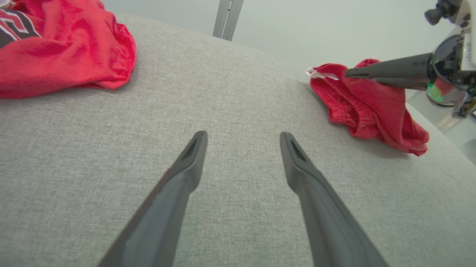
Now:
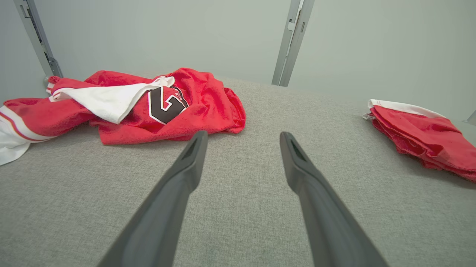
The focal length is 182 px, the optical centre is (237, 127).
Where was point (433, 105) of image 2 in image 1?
hidden
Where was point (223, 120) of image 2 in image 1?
[92, 68]
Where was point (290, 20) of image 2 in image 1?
out of view
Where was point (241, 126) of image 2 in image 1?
[127, 78]
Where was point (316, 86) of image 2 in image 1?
[262, 46]
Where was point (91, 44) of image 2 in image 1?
out of view
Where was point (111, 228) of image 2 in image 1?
out of view
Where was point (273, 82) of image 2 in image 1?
[214, 36]
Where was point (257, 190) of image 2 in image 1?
[125, 175]
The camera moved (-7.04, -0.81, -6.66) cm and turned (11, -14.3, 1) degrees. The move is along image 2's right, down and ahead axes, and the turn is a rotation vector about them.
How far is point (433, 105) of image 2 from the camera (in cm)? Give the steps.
In image 1: hidden, so can't triangulate
Depth ≈ 81.7 cm
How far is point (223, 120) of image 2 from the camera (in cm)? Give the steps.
In image 1: (92, 68)
Lens distortion: small
Without the rotation = (92, 68) rotated by (-11, 14.3, -1) degrees = (158, 112)
Shift in x = 158 − 223 = -65 px
Pixels from centre = 158 − 237 = -79 px
Depth = (focal length × move right − pixels from centre × move ahead) ÷ shift = (182 × (-7.04) − (-79) × (-6.66)) ÷ (-65) = (-1281.28 − 526.14) ÷ (-65) = -1807.42 ÷ (-65) = 27.8 cm
